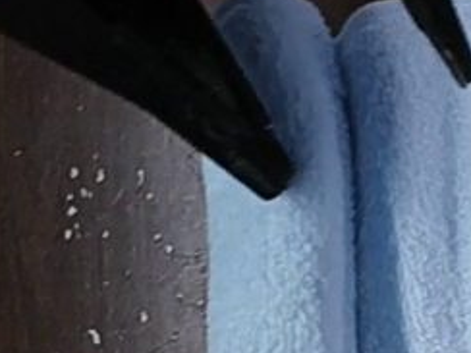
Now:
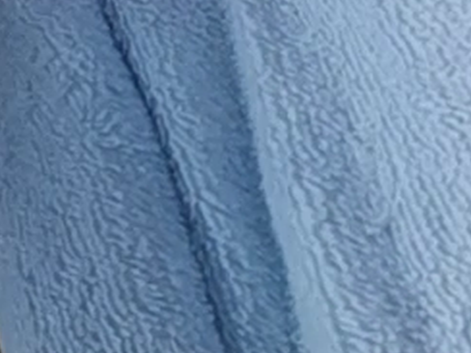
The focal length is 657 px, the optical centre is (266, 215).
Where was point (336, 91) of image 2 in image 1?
out of view
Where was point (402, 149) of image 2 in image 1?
out of view
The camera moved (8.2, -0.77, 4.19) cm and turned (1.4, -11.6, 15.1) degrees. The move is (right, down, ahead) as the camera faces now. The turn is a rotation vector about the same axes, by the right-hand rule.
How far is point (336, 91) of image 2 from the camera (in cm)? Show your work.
Same point in image 1: out of view, so can't triangulate
Depth by eye ≈ 9.6 cm
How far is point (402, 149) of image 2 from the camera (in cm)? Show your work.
Same point in image 1: out of view, so can't triangulate
Depth by eye ≈ 8.7 cm
